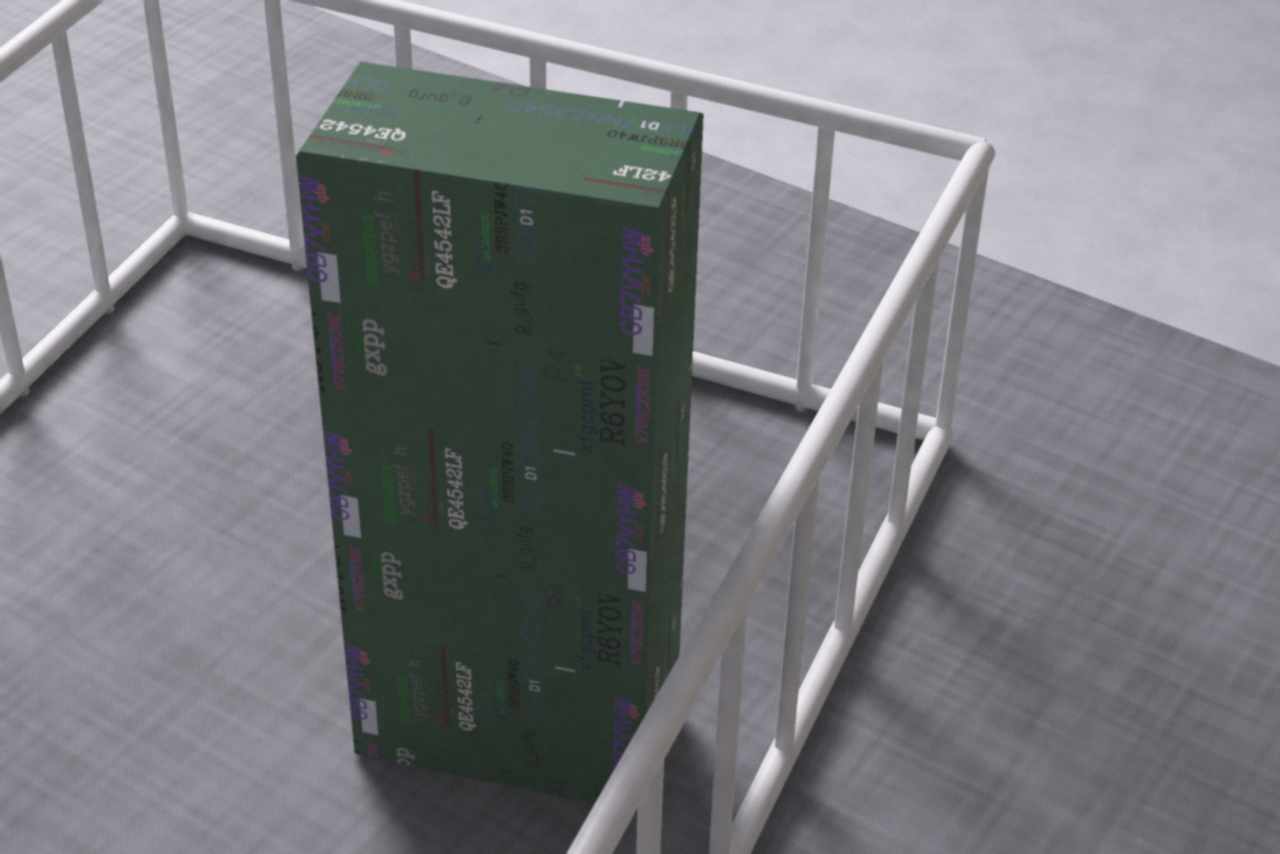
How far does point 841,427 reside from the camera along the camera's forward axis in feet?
1.674

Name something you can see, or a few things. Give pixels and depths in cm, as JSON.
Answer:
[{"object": "box", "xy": [503, 414], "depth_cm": 48.4}]

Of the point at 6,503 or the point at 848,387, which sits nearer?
the point at 848,387

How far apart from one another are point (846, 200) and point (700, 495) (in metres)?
1.339

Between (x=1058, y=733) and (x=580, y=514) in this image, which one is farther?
(x=1058, y=733)

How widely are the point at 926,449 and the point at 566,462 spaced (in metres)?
0.202

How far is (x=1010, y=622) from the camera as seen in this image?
24.29 inches

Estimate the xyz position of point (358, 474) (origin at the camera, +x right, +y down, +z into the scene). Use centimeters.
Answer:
(-6.6, 1.1, 50.7)

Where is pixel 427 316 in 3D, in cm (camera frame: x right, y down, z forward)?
(-4.6, -2.4, 47.1)

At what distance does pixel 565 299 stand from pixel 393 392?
5.3 centimetres

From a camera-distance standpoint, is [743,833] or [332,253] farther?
[743,833]

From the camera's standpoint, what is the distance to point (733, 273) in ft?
2.440

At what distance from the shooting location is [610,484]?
19.26 inches

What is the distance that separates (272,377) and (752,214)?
0.610 feet

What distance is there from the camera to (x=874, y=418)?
1.809 feet

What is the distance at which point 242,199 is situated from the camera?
772mm

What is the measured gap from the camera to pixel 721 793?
0.510m

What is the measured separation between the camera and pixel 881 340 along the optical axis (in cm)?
53.4
